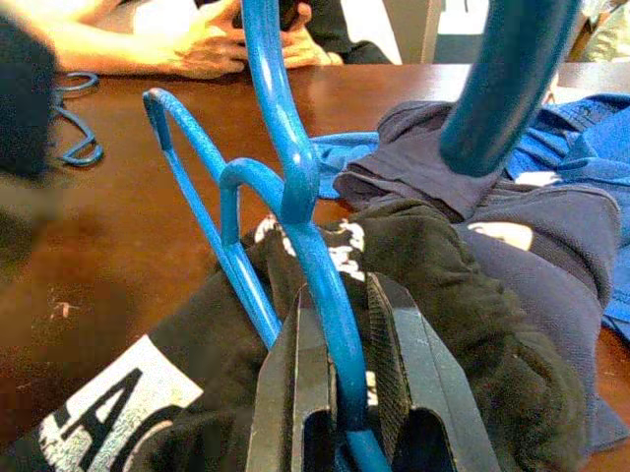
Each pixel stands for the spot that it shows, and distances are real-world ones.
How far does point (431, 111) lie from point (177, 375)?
10.14 inches

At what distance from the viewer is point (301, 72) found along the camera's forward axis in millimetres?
543

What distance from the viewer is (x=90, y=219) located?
34.1 cm

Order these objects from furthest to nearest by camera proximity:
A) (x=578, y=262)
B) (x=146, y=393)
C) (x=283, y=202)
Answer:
(x=578, y=262) → (x=146, y=393) → (x=283, y=202)

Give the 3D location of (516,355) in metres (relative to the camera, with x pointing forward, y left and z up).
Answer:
(0.139, -0.071, -0.044)

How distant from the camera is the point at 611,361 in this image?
226mm

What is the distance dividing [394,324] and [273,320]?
0.223 ft

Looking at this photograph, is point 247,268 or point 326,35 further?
point 326,35

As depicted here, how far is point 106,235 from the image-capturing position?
0.32m

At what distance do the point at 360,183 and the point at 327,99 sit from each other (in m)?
0.21

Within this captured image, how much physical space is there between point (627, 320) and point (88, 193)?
0.42 metres

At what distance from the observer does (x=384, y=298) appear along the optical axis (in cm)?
9.1

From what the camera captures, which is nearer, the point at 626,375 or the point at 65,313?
the point at 626,375

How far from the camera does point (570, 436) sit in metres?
0.14

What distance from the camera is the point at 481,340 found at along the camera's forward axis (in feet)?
0.47

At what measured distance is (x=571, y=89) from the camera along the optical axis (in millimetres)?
444

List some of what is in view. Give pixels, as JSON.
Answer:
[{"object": "blue hanger", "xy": [286, 186]}]

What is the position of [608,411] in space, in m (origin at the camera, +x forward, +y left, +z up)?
(0.198, -0.147, -0.089)
